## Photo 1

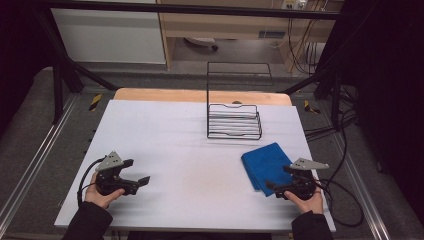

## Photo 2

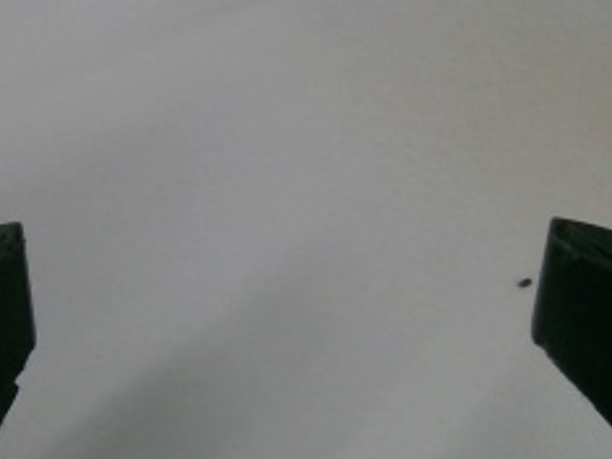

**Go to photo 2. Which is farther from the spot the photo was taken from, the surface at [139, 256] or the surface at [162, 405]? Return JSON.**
{"estimate": "surface at [139, 256]"}

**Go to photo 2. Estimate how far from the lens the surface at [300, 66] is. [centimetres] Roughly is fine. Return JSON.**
{"estimate_cm": 23}

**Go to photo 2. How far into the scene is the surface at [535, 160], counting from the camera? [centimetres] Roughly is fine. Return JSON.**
{"estimate_cm": 22}

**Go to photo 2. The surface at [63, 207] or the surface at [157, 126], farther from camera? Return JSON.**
{"estimate": "surface at [157, 126]"}

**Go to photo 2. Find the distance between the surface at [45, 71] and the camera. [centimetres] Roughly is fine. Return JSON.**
{"estimate_cm": 19}

